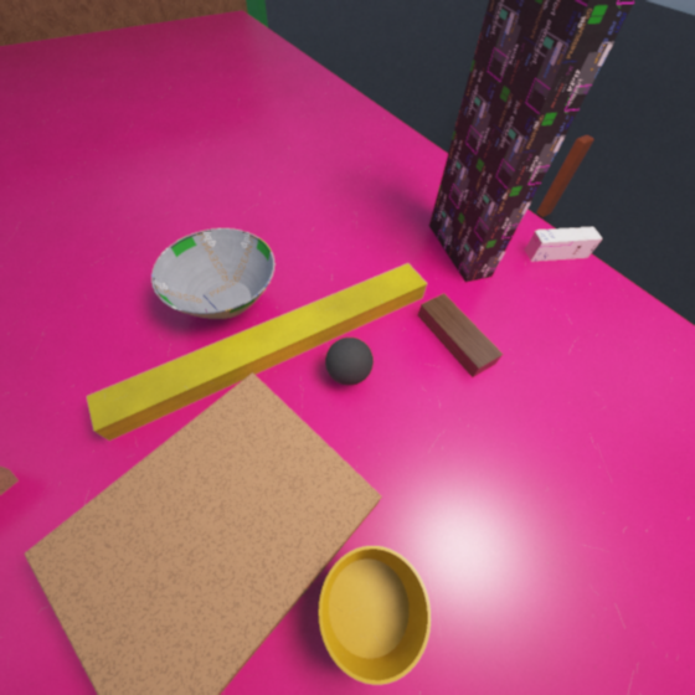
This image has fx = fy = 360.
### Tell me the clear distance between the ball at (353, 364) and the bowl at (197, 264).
74 millimeters

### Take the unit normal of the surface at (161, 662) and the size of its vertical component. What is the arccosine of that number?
0 degrees

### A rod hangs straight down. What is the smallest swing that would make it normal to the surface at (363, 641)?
0 degrees

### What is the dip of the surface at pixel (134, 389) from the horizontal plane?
0 degrees

